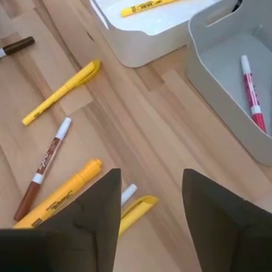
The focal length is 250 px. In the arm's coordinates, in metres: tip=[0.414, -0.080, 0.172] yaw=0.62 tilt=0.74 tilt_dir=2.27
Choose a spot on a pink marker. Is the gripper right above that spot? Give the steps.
Pink marker: pixel (250, 90)
Where the gripper would land: (150, 213)
Offset right in the image: about 0.132 m
Offset up in the image: about 0.151 m
Image right, in the arm's axes = (cos(yaw), sin(yaw)) = (cos(0.62), sin(0.62)) = (0.814, 0.581)
Image up, in the arm's axes = (-sin(yaw), cos(yaw)) = (-0.581, 0.814)
Move = offset right * image right + offset up * image up = 0.132 * (0.814, 0.581) + 0.151 * (-0.581, 0.814) = (0.020, 0.200) m
Goal = tip + move = (0.414, -0.080) + (0.020, 0.200) = (0.434, 0.120) m
Distance to move = sqrt(0.020^2 + 0.200^2) = 0.201 m
Lined up (within 0.02 m)? 0.201 >= 0.02, so no
